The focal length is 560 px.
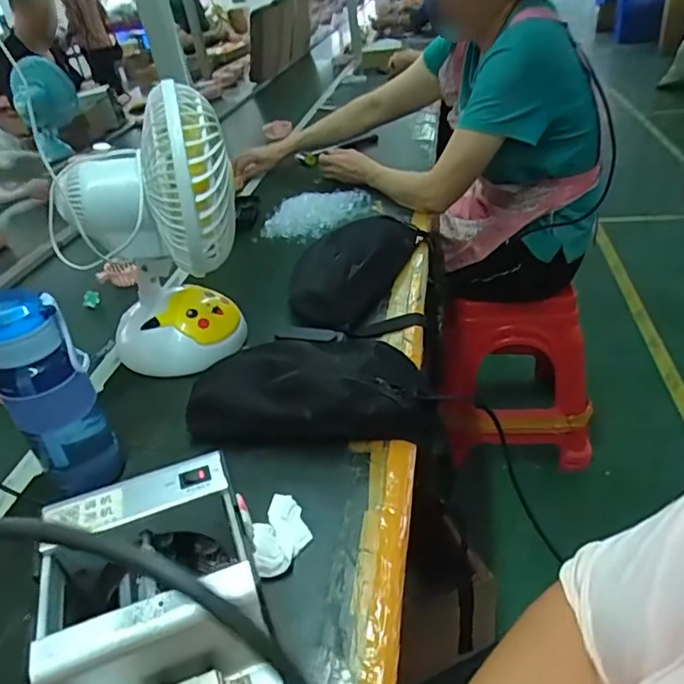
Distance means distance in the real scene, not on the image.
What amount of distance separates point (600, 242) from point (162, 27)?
2005mm

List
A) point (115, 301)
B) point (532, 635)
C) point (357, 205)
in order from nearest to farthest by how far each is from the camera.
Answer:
point (532, 635), point (115, 301), point (357, 205)

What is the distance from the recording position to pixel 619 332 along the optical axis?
1814 mm

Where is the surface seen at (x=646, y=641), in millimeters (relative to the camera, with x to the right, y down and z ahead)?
(147, 145, 271)

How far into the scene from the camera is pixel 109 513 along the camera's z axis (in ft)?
1.203

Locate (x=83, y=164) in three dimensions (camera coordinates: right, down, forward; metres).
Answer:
(-0.273, -0.186, 0.590)

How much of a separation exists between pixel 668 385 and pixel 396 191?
1.104m

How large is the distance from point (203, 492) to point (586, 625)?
25.2 centimetres

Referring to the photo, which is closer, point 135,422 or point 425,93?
point 135,422

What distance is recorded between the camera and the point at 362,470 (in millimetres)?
565

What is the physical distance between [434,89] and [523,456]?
0.871m

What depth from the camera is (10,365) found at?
47.7cm

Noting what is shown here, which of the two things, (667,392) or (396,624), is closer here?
(396,624)

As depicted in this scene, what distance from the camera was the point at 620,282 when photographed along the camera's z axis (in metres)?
2.188

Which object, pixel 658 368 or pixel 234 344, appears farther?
pixel 658 368

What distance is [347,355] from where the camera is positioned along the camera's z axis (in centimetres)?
61.3

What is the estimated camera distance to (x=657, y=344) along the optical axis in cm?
177.6

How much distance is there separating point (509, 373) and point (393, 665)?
4.541 ft

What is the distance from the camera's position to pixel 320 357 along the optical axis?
62.3cm

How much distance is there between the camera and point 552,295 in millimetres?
1234

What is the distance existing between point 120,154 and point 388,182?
1.924 feet

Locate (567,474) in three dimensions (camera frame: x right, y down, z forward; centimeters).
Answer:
(54.1, 31.8, 134.6)

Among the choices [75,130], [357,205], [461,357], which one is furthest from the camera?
[75,130]
